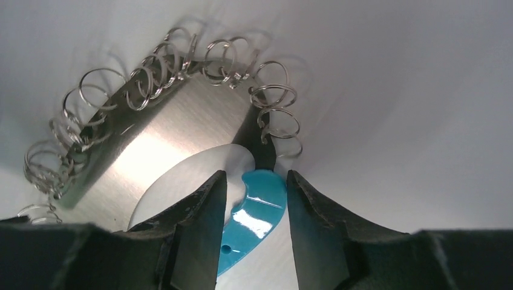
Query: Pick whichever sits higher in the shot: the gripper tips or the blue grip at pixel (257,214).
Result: In the shot, the gripper tips appear higher than the blue grip at pixel (257,214).
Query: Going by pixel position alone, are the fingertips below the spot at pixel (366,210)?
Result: No.
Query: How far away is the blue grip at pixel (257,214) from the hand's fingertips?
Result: 24 millimeters away.
